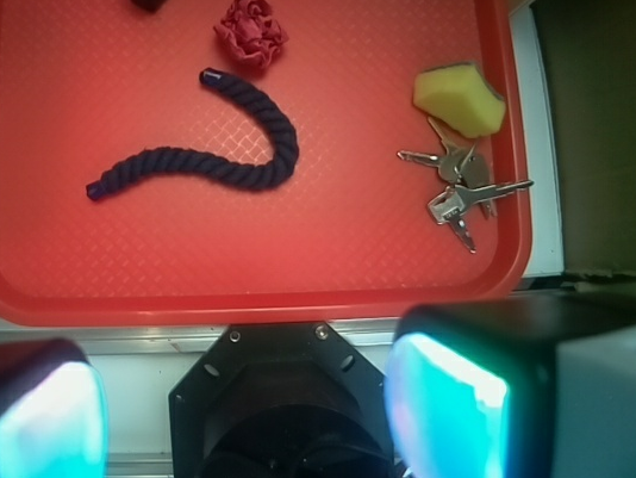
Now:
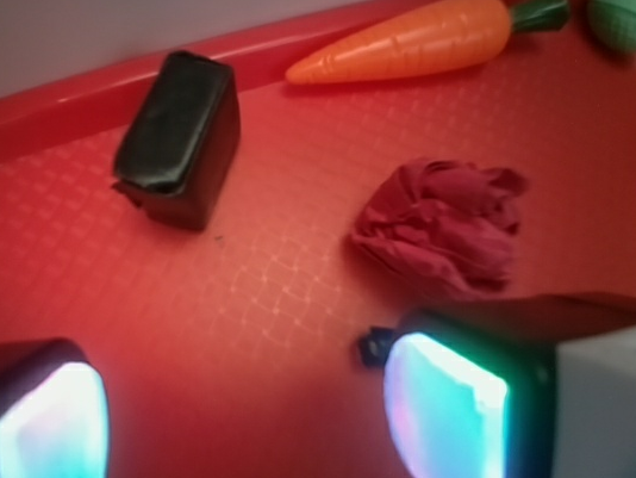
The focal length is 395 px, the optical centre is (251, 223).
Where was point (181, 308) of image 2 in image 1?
[134, 44]
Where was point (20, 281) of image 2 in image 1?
[65, 16]
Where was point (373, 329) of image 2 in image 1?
[210, 70]
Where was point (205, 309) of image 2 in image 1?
[144, 48]
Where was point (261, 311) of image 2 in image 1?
[168, 55]
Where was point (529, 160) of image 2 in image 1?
[334, 26]
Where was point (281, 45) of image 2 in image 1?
out of view
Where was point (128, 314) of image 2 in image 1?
[109, 41]
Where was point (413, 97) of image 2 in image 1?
out of view
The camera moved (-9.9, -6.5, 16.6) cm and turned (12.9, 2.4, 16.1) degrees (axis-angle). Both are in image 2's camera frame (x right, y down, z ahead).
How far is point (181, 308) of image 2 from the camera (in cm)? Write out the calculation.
Match in image 1: (134, 44)
Lens distortion: small
With the camera's turn undone = (134, 44) rotated by (-12.9, -2.4, -16.1) degrees = (93, 179)
Disparity in y = 179 - 308 = -129 px
Pixels from centre = 179 - 223 = -44 px
Depth = (focal length · move down - pixels from centre · move ahead) / disparity = (395 · (-6.5) - (-44) · 16.6) / (-129) = (-2567.5 - (-730.4)) / (-129) = -1837.1 / (-129) = 14.2 cm
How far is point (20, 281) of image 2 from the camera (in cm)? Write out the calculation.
Match in image 1: (65, 16)
Lens distortion: too large to triangulate
Depth ≈ 13.7 cm
